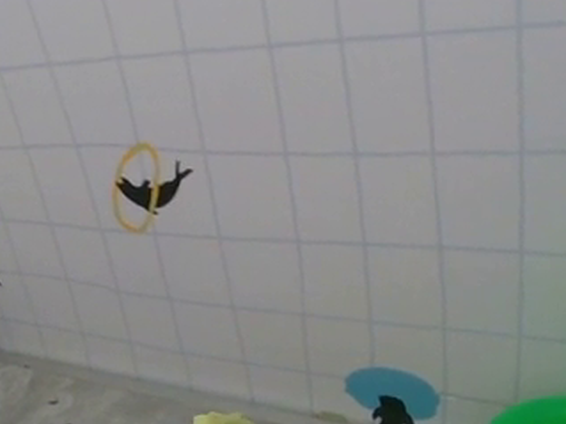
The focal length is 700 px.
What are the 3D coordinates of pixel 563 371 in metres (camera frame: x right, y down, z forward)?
(0.228, 0.131, 0.600)

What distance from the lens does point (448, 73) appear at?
0.525 metres

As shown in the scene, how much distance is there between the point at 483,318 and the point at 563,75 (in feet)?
0.696

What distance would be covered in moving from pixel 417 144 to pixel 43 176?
0.401 meters

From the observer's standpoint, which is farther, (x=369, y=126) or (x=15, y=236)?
(x=15, y=236)

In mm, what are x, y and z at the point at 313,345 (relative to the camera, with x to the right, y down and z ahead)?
(28, 131, 692)

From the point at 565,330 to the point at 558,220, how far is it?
0.323 ft

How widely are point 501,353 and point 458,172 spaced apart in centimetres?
17.0

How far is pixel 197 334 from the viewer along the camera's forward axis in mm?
750

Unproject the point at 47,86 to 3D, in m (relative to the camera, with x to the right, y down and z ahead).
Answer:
(-0.235, -0.126, 0.670)

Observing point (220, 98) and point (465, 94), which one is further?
point (220, 98)

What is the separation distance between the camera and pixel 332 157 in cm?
59.0

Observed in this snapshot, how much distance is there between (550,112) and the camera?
51.2cm

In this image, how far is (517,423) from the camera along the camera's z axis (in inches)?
21.17

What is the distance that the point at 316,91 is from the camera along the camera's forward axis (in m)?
0.568

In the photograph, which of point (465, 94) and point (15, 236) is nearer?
point (465, 94)

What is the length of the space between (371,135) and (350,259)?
4.74 inches

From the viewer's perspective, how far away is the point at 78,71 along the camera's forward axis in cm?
64.6

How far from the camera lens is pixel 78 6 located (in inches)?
24.12

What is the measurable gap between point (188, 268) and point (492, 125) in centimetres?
32.9

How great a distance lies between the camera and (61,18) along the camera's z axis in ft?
2.054

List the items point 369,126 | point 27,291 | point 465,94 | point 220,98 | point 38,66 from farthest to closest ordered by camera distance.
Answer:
point 27,291, point 38,66, point 220,98, point 369,126, point 465,94

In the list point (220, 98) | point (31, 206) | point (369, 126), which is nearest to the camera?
point (369, 126)
